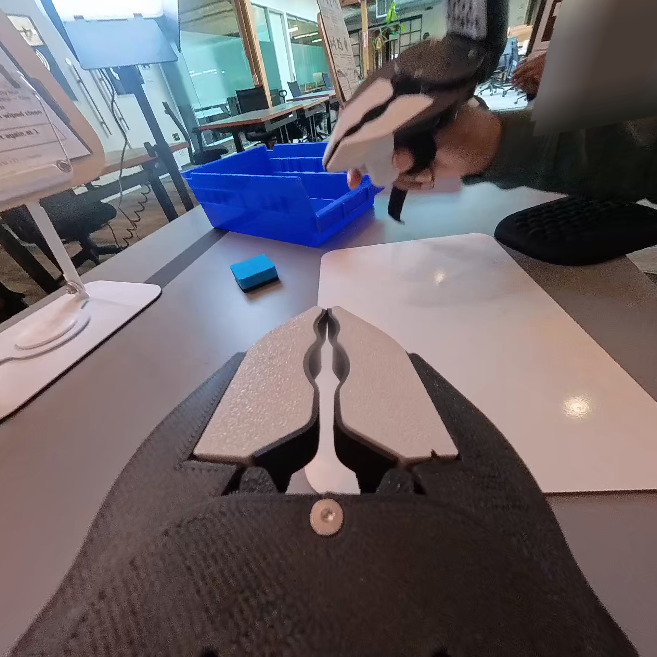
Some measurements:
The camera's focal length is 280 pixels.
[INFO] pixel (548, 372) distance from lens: 0.21 meters
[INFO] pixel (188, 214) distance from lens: 0.65 meters
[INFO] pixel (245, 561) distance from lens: 0.04 meters
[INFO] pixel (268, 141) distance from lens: 3.56 meters
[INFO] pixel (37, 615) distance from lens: 0.14 meters
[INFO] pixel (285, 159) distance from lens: 0.58 meters
